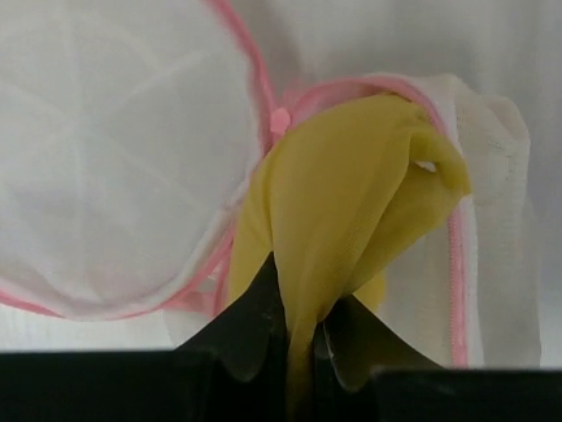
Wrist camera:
how far away is the laundry bag @ [496, 211] from pixel [282, 246]
Give it in centimetres.
14.3 centimetres

How far does the camera sit from pixel [104, 259], in centimetres?
23.2 centimetres

Along the viewing direction, how far away is the laundry bag @ [496, 211], in centimetres?
21.7 centimetres

Depth reading at pixel [35, 240], in centimetres?
22.7 centimetres

depth from camera for pixel [451, 3]
Give it in centimetres.
20.7 centimetres

Distance between pixel [104, 259] and pixel [527, 173] please
Give it in centimetres.
19.9 centimetres

Depth to pixel [242, 103], please. Give it in centimetres.
21.4 centimetres

does the camera sit more than 10 centimetres from pixel [445, 70]
yes

